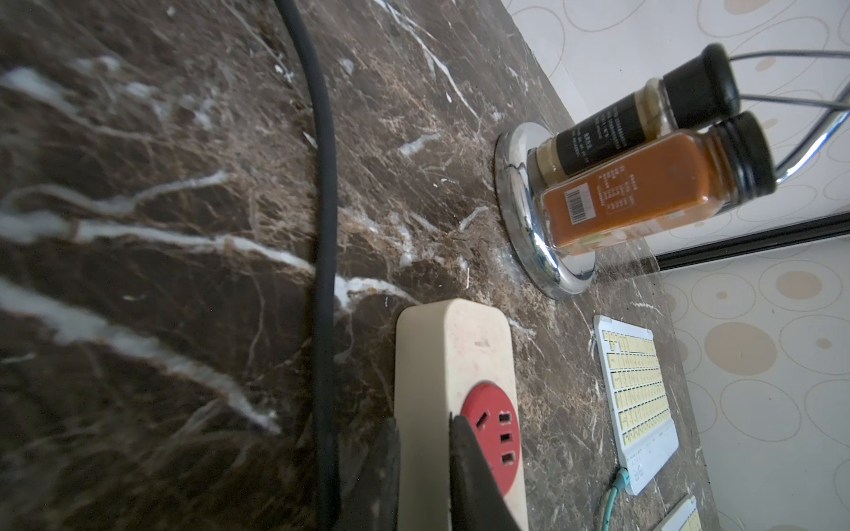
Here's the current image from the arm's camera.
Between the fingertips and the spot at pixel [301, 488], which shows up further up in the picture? The fingertips
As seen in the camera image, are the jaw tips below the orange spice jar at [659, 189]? Yes
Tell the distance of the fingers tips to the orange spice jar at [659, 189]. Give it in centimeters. Approximately 17.3 centimeters
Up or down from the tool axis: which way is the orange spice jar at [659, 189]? Up
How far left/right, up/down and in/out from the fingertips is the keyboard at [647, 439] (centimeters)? Right: 24.6 centimeters; down: 21.5 centimeters; forward: 14.4 centimeters
